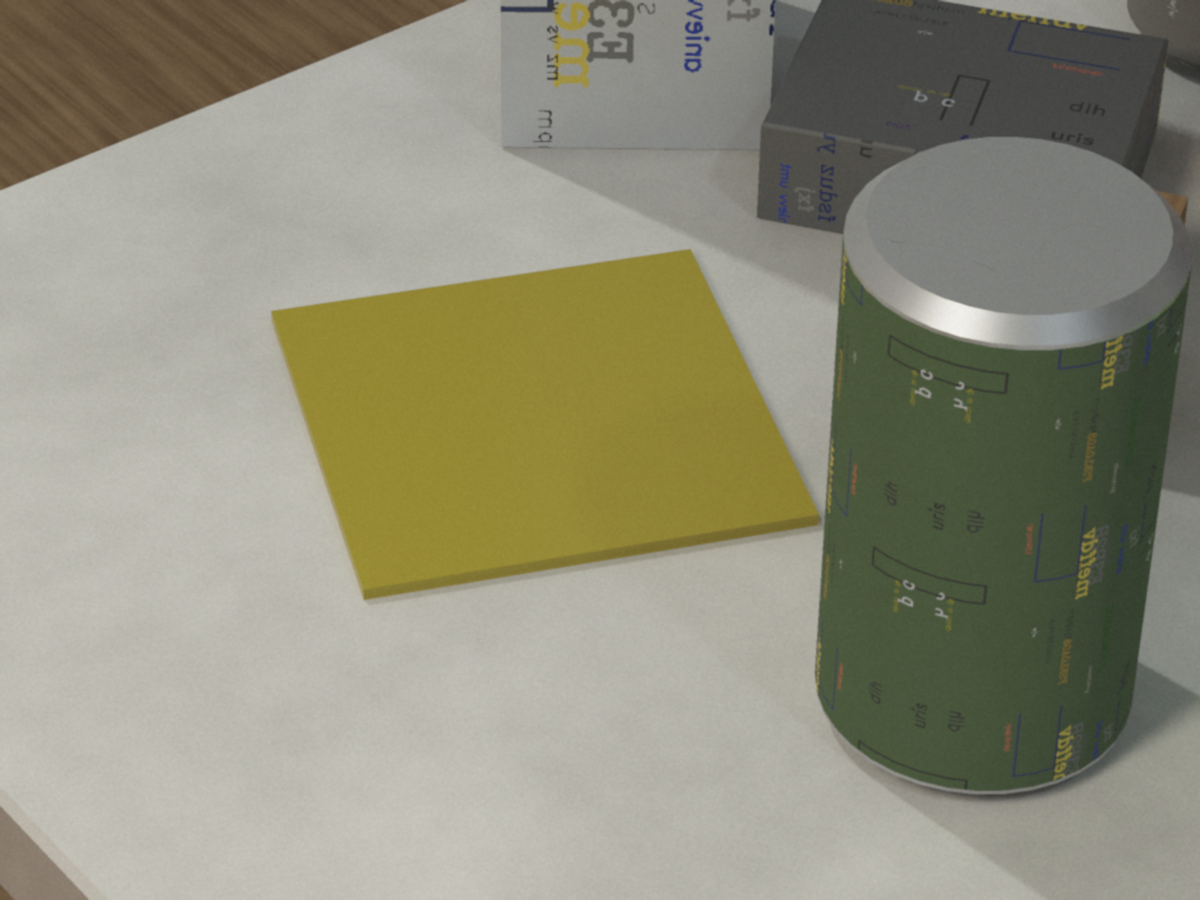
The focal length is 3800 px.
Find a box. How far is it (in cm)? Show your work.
Position in the image: (944, 91)
Endpoints: (768, 111), (1156, 129)
Size in the image = sqrt((1156 - 768)^2 + (129 - 111)^2) = 388 px
Physical size ≈ 9.9 cm
Distance from the camera = focal length * physical size / size in the image = 3800 * 9.9 / 388 = 97.0 cm
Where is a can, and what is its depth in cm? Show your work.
Position in the image: (996, 460)
Endpoints: (957, 792), (1029, 138)
Size in the image = sqrt((1029 - 957)^2 + (792 - 138)^2) = 658 px
Physical size ≈ 13.3 cm
Distance from the camera = focal length * physical size / size in the image = 3800 * 13.3 / 658 = 76.8 cm
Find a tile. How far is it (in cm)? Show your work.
Position in the image: (536, 423)
Endpoints: (316, 455), (755, 383)
Size in the image = sqrt((755 - 316)^2 + (455 - 383)^2) = 445 px
Physical size ≈ 10.3 cm
Distance from the camera = focal length * physical size / size in the image = 3800 * 10.3 / 445 = 88.0 cm
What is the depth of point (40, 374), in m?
0.88
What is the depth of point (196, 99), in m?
2.12
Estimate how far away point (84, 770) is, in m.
0.78
